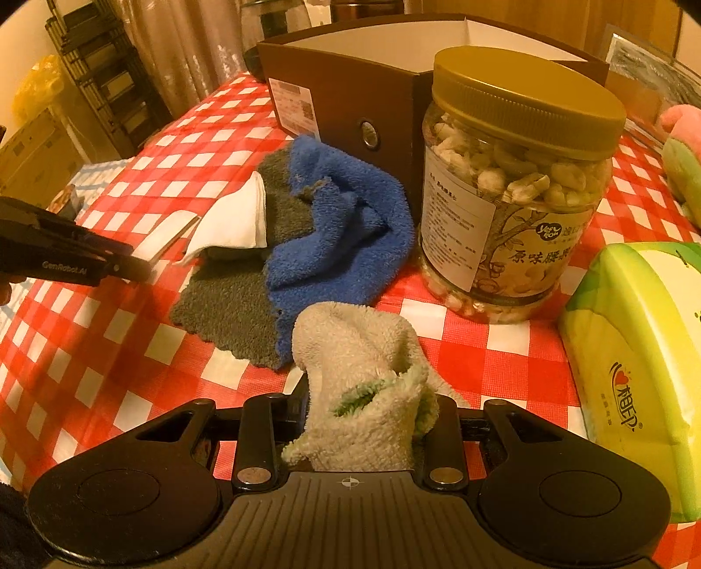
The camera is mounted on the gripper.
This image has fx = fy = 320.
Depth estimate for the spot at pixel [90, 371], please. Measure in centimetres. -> 18.9 cm
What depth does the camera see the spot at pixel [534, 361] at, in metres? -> 0.168 m
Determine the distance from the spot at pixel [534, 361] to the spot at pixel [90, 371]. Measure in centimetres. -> 30.7 cm
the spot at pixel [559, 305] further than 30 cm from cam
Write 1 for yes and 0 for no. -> 0
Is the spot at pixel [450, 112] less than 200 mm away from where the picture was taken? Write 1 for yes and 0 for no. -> 1
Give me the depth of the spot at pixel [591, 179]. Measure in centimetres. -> 10.1 cm
